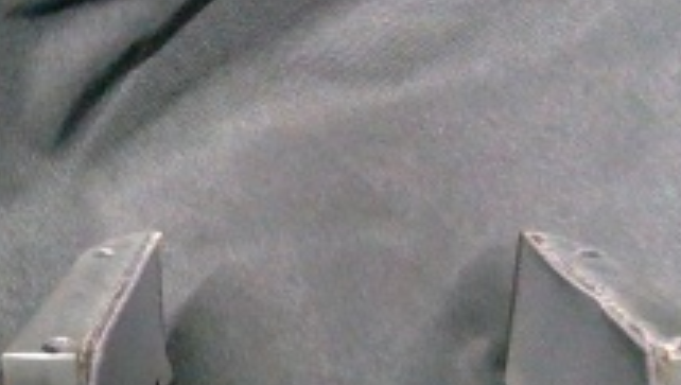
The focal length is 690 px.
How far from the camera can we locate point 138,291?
8.5 cm

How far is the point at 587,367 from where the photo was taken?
0.08 m

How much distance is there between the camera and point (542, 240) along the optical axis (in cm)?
9.6

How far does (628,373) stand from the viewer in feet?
0.24

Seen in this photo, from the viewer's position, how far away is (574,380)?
8.4 centimetres

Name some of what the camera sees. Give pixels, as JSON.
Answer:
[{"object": "button-up shirt", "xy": [402, 109]}]
